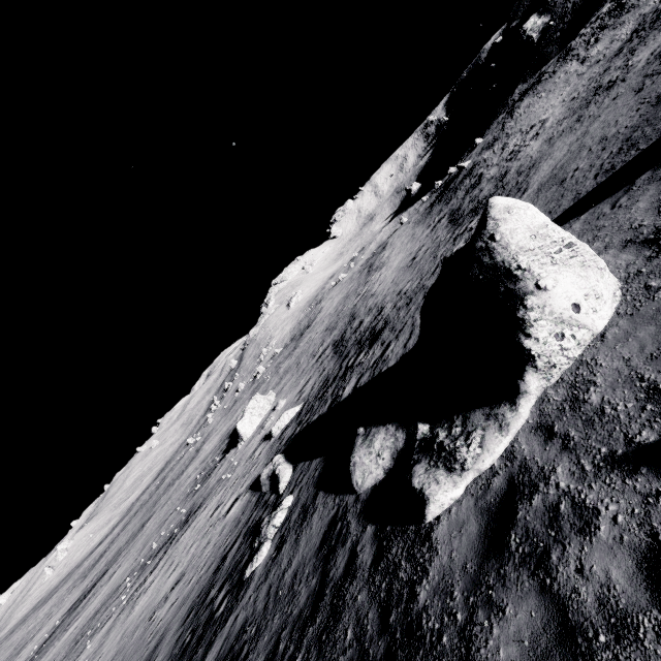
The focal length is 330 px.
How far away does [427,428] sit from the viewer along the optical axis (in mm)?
8211

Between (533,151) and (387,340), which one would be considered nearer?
(387,340)

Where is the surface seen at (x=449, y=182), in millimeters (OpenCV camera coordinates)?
(18329, -22772, 50781)

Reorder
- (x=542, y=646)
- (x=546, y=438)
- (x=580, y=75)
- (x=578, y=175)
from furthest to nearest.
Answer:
(x=580, y=75) → (x=578, y=175) → (x=546, y=438) → (x=542, y=646)

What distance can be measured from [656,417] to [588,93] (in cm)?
3004

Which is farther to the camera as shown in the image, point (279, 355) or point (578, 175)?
point (279, 355)

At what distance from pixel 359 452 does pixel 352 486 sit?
0.96 metres

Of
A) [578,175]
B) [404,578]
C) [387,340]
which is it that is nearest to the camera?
[404,578]

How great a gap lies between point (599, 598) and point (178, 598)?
1949cm

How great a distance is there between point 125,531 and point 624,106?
72.2 meters

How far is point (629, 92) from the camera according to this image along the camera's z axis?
50.3 feet

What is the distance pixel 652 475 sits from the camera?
12.4 ft

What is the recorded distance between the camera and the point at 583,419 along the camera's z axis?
5.00 meters

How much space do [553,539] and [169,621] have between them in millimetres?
18207

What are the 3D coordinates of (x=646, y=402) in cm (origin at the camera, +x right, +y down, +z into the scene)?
(420, 96, 440)

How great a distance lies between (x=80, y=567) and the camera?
61.7 m

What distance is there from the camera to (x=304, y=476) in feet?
46.1

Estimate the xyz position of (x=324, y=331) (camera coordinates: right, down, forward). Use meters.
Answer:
(-0.78, 0.07, 45.44)

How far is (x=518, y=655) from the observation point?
144 inches

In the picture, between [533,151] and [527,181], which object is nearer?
[527,181]

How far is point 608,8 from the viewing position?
1375 inches

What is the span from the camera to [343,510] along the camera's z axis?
9383mm

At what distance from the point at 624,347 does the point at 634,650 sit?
400cm
